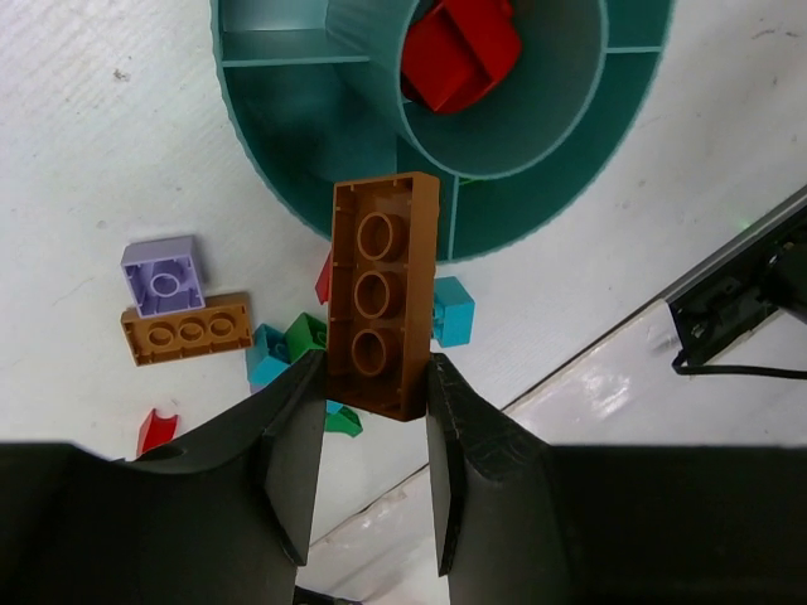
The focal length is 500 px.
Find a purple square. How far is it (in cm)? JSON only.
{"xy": [160, 267], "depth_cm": 24.2}
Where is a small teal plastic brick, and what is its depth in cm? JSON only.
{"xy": [455, 305], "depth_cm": 29.4}
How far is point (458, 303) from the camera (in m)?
0.29
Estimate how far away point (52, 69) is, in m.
0.20
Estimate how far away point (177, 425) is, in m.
0.32
